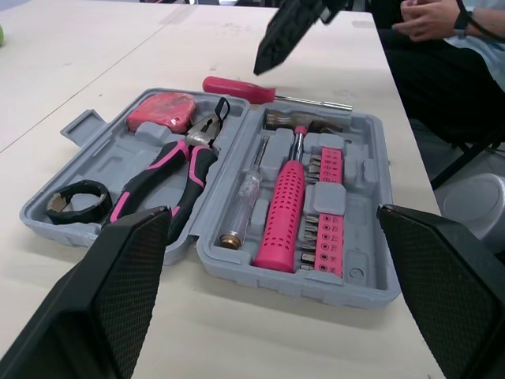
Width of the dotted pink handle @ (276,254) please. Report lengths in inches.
Around 0.8 inches across.
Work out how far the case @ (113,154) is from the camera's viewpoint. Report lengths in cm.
The depth is 27.2 centimetres.
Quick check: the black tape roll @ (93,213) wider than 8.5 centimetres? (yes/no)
no
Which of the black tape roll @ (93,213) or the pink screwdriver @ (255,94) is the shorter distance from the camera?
Looks like the black tape roll.
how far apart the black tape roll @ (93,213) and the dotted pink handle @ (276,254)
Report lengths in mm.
It comes to 129 millimetres.
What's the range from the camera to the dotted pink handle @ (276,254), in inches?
The dotted pink handle @ (276,254) sits about 7.2 inches away.
